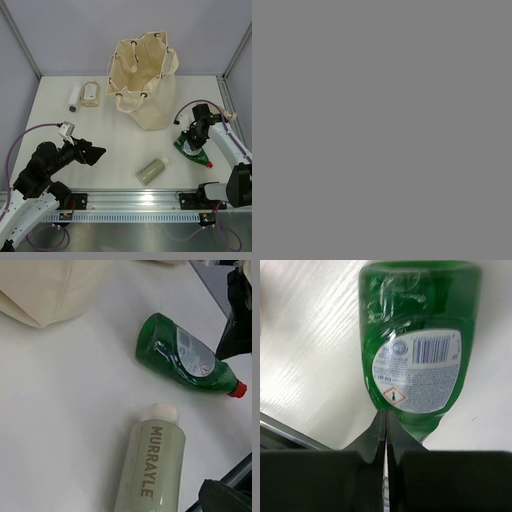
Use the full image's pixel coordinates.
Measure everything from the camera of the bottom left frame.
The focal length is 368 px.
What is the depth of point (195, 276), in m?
0.747
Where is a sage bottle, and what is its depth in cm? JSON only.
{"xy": [151, 479], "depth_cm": 39.5}
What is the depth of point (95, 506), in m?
0.420
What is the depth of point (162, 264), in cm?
69.7
